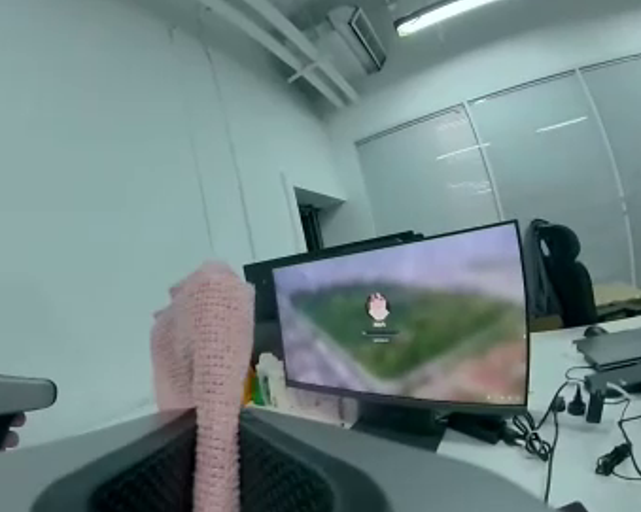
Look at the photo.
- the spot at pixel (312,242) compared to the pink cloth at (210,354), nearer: The pink cloth at (210,354)
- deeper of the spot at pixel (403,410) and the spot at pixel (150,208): The spot at pixel (150,208)
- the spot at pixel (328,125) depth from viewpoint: 325.9 centimetres
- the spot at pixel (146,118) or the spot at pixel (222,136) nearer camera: The spot at pixel (146,118)
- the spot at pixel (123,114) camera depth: 98.2 centimetres
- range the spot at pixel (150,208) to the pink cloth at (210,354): 118.0 centimetres
